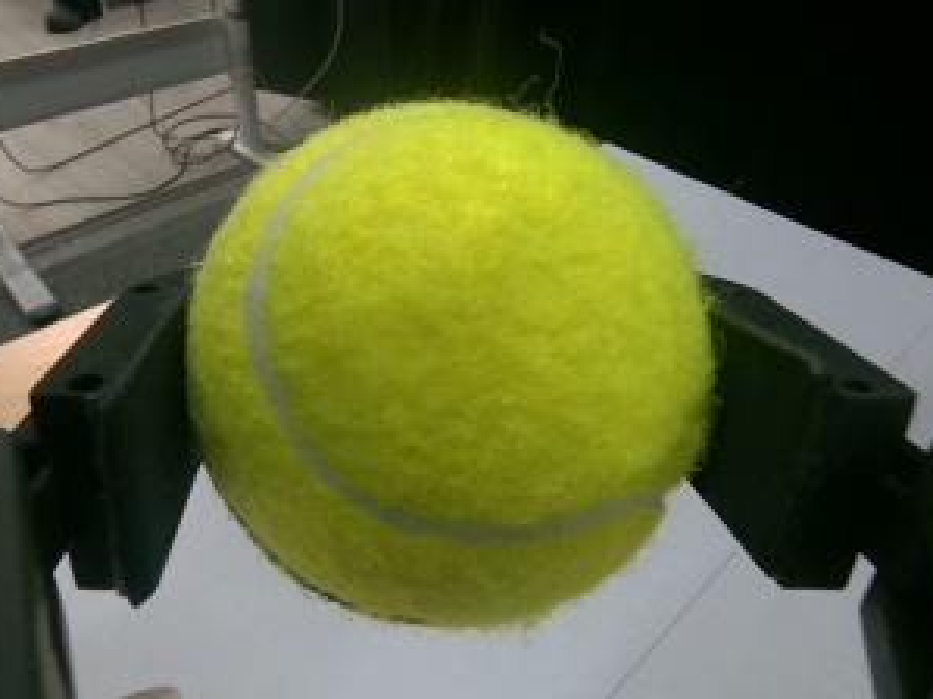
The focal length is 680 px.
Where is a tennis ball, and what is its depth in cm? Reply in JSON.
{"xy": [450, 338], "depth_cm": 7.6}
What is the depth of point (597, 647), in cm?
28.3
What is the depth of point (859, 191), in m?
0.935
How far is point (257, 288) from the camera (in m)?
0.082
